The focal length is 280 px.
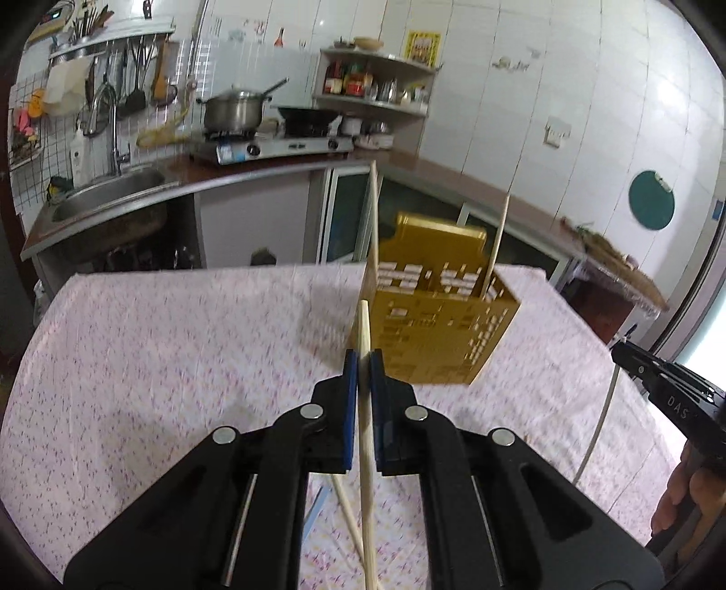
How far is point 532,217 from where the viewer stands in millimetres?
1124

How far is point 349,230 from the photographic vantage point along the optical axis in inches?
60.36

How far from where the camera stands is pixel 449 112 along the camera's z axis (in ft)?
4.884

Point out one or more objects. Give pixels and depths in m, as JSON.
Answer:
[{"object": "white glossy wall tiles", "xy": [522, 91], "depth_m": 1.139}]

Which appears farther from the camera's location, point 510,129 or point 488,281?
point 510,129

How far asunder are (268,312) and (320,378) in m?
0.119

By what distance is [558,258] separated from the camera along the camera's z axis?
3.089 feet

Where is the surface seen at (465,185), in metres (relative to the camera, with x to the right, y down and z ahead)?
(0.529, -0.535, 1.307)

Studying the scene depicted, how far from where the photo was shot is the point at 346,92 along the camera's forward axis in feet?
4.641

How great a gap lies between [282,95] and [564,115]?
5.383ft

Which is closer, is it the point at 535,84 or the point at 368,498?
the point at 368,498

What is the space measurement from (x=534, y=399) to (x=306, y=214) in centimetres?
121.7

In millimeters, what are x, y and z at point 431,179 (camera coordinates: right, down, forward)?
(320, -510, 1211)

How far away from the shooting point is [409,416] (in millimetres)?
73

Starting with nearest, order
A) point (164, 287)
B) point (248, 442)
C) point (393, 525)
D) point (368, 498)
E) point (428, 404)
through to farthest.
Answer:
point (248, 442) < point (368, 498) < point (393, 525) < point (428, 404) < point (164, 287)

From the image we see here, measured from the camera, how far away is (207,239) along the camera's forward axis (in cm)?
89.6

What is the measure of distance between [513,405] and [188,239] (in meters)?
1.079

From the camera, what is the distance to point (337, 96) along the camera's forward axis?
55.49 inches
